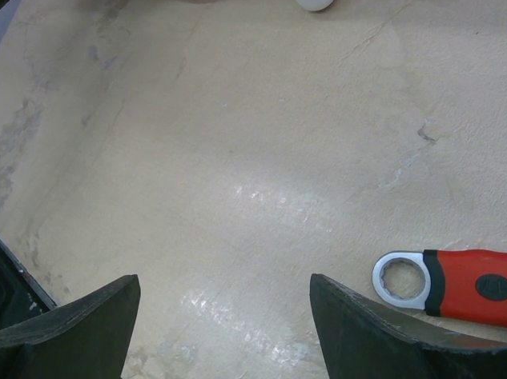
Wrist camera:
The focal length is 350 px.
Question: Tell me the gap between the fingertips and the red-handled wrench.
[A] 7.6 centimetres
[B] 35.3 centimetres
[C] 21.2 centimetres
[D] 12.7 centimetres
Answer: [D] 12.7 centimetres

